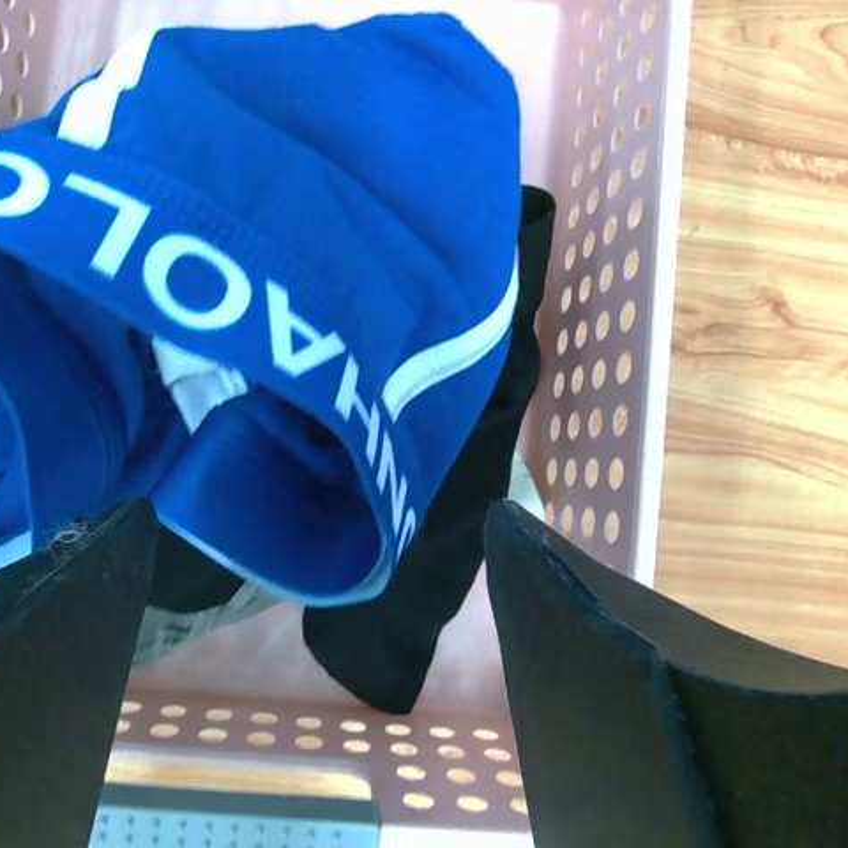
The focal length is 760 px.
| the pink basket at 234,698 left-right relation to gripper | Left. |
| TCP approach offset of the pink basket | 1.4 centimetres. |
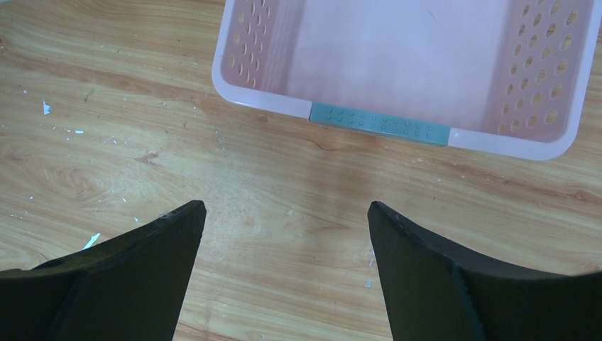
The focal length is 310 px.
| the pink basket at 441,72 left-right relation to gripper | Right. |
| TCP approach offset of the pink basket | 14.1 centimetres. |
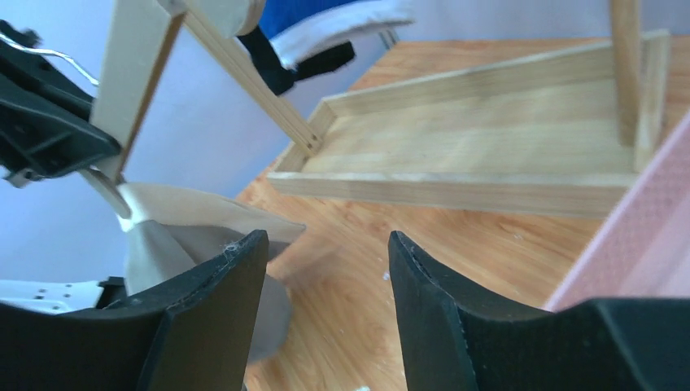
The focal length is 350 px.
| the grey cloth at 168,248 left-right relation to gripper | Left. |
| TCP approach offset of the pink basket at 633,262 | 6.8 centimetres. |
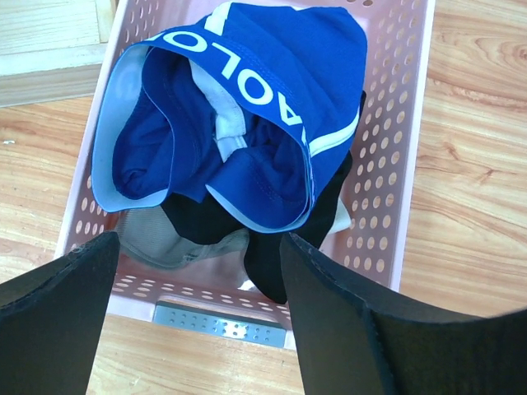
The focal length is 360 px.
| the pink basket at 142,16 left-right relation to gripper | Left. |
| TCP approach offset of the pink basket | 19.2 centimetres. |
